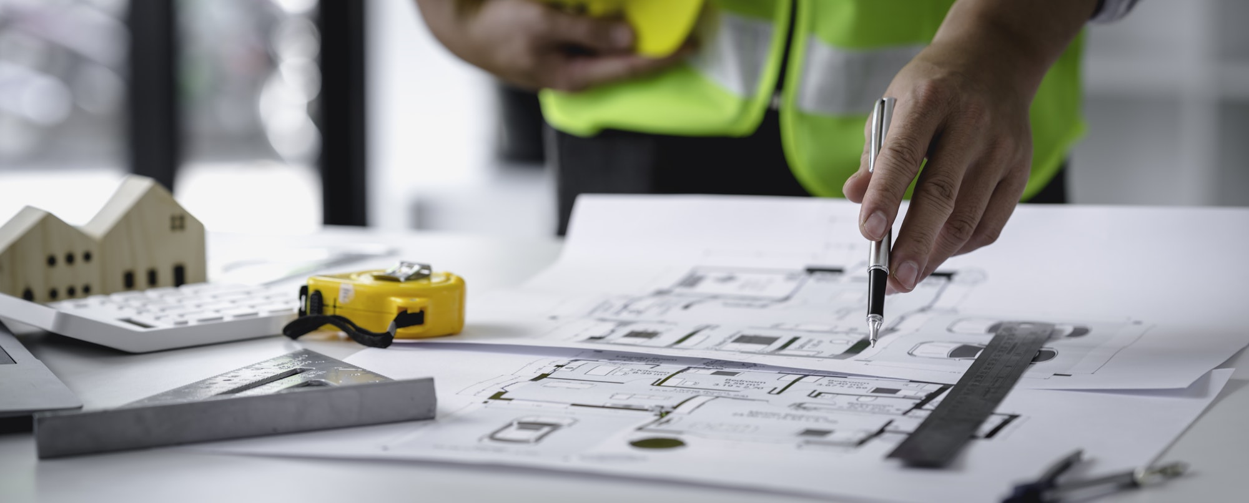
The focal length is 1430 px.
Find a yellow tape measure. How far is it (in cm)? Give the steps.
Position in the image: (382, 303)
Opposite edges: (300, 307), (463, 301)
Size in pixels = sqrt((463 - 300)^2 + (307 - 301)^2) = 163 px
True size ≈ 8.0 cm
Depth = focal length * true size / size in pixels = 1430 * 8.0 / 163 = 70.2 cm
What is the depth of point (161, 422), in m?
0.54
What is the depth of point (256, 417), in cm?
54.4
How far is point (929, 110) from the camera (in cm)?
68.1
